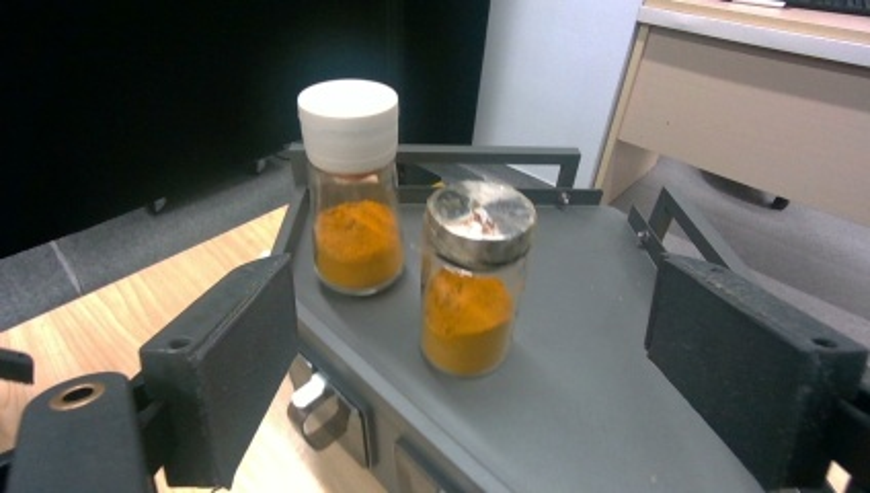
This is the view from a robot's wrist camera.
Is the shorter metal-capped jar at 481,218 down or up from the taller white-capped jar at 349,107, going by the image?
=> Down.
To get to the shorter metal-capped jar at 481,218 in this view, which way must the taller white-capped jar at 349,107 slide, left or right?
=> Right.
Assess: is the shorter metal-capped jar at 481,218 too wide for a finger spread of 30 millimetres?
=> Yes.
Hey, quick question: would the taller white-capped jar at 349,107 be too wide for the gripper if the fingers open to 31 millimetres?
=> Yes.
